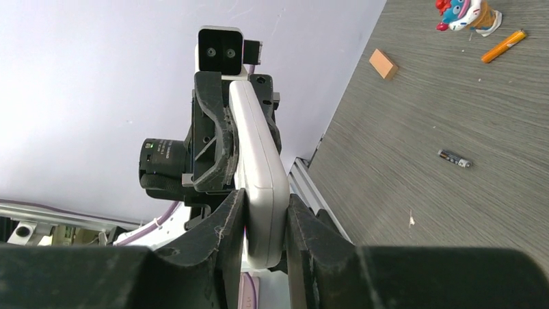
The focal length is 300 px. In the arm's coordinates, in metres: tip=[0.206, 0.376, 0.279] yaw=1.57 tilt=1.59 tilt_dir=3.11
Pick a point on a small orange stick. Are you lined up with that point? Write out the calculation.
Small orange stick: at (519, 34)
Where the gripper would land, going straight down: right of the picture
Gap right in the picture: about 0.096 m, after correcting for the viewing angle (in raw pixels, the point is left of the landing spot)
Gap up in the picture: about 0.219 m
Picture right, in the arm's axes = (cos(yaw), sin(yaw)) = (cos(1.57), sin(1.57)) = (0.001, 1.000)
Picture up, in the arm's axes = (-sin(yaw), cos(yaw)) = (-1.000, 0.001)
Move = gap right * picture right + gap up * picture up = 0.096 * (0.001, 1.000) + 0.219 * (-1.000, 0.001) = (-0.219, 0.096) m
New position = tip + move = (0.206, 0.376) + (-0.219, 0.096) = (-0.013, 0.472) m
Distance to move = sqrt((-0.219)^2 + 0.096^2) = 0.239 m
Lined up (within 0.02 m)? 0.239 >= 0.02, so no
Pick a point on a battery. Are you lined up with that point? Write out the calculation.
Battery: at (445, 154)
Where the gripper would land, going straight down: right of the picture
Gap right in the picture: about -0.031 m
Gap up in the picture: about 0.159 m
Picture right, in the arm's axes = (cos(yaw), sin(yaw)) = (cos(1.57), sin(1.57)) = (0.001, 1.000)
Picture up, in the arm's axes = (-sin(yaw), cos(yaw)) = (-1.000, 0.001)
Move = gap right * picture right + gap up * picture up = -0.031 * (0.001, 1.000) + 0.159 * (-1.000, 0.001) = (-0.159, -0.031) m
New position = tip + move = (0.206, 0.376) + (-0.159, -0.031) = (0.047, 0.345) m
Distance to move = sqrt((-0.159)^2 + (-0.031)^2) = 0.162 m
Lined up (within 0.02 m)? 0.162 >= 0.02, so no
